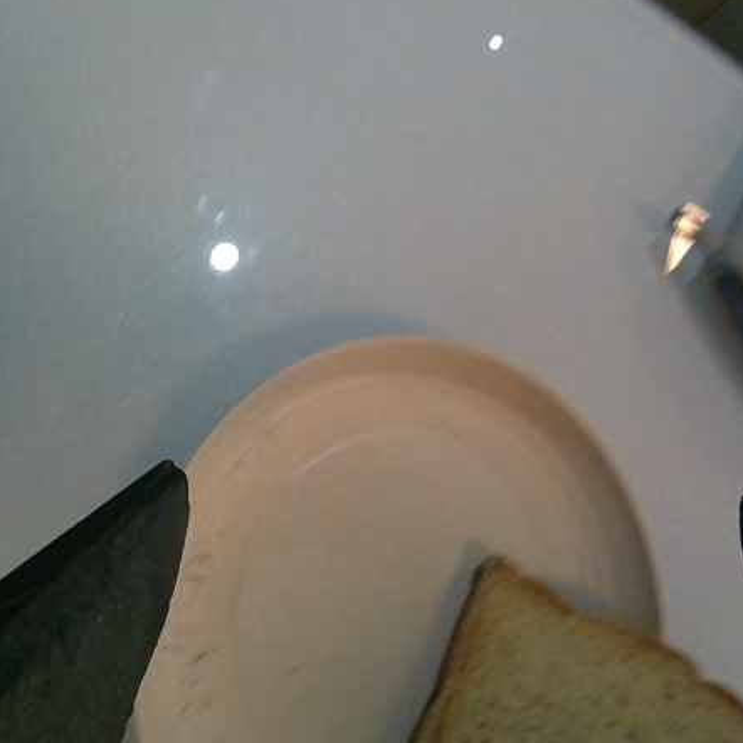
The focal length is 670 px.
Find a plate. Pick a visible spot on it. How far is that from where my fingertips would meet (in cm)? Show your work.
Where the fingertips would meet: pixel (458, 490), depth ≈ 10.2 cm
Plate: pixel (368, 510), depth ≈ 28.8 cm
Forward = object depth - fingertip depth = 28.8 - 10.2 = 18.6 cm
Right of the fingertips ≈ -2.2 cm
Down from the fingertips ≈ 4.8 cm
Total distance = √(forward² + right² + down²) = √(18.6² + (-2.2)² + 4.8²) = 19.3 cm
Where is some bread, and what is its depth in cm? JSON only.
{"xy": [569, 683], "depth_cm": 25.6}
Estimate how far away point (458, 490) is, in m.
0.31
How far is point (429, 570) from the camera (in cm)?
28.8
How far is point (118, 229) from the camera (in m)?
0.30
